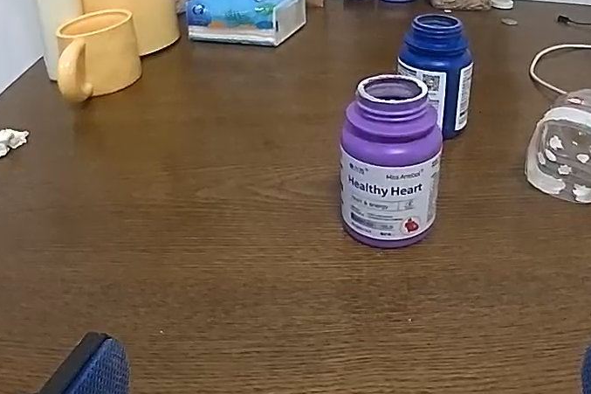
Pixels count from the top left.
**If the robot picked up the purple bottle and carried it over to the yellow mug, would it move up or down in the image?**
up

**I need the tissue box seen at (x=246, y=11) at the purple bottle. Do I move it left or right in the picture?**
right

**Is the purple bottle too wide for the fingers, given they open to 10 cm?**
no

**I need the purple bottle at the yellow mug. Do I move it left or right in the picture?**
left

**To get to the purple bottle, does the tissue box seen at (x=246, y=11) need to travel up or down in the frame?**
down

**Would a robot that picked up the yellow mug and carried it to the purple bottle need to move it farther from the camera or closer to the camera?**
closer

